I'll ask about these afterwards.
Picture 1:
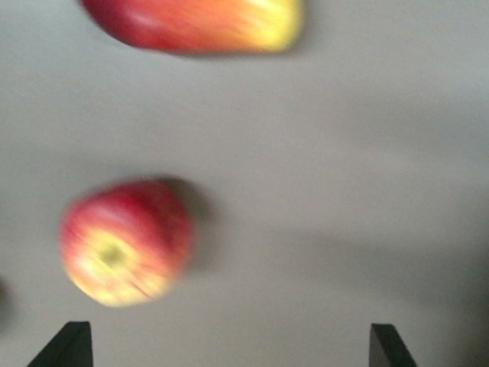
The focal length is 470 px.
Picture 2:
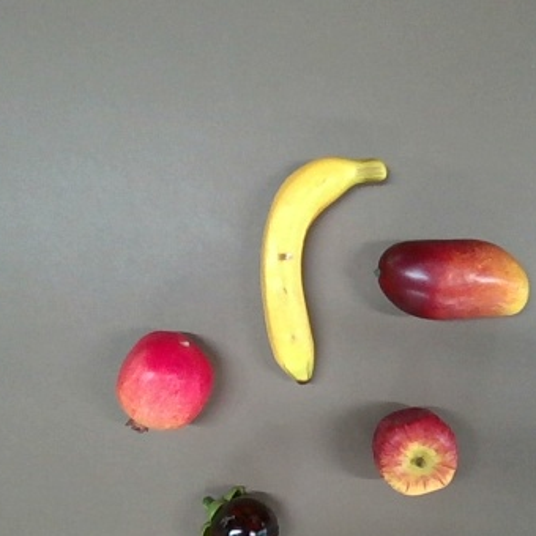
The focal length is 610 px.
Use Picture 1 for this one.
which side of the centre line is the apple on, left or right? left
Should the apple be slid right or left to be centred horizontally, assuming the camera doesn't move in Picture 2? left
